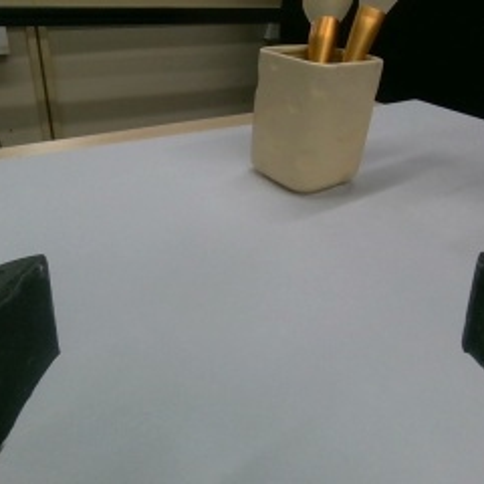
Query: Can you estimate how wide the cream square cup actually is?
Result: 0.098 m.
